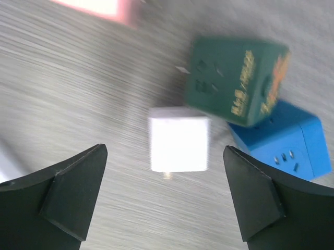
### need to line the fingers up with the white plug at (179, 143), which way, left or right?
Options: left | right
right

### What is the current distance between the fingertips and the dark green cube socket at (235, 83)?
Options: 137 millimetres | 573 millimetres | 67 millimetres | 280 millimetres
67 millimetres

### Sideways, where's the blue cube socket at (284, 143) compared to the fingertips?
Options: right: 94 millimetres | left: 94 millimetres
right: 94 millimetres

